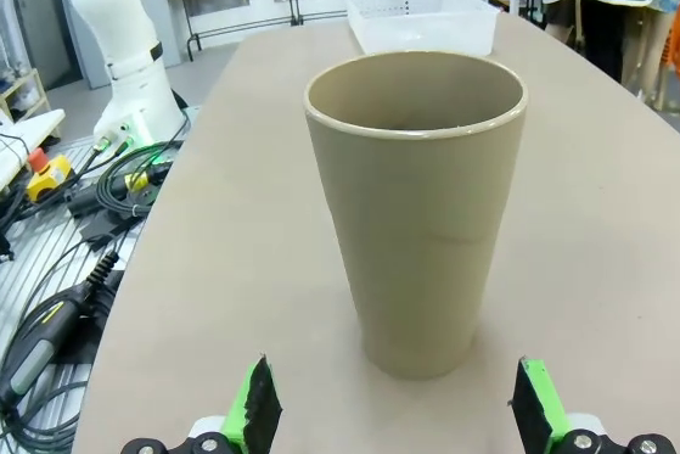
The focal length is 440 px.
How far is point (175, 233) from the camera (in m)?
0.351
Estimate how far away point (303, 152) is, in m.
0.435
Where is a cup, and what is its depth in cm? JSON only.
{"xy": [416, 211], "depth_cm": 15.1}
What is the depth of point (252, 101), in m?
0.549
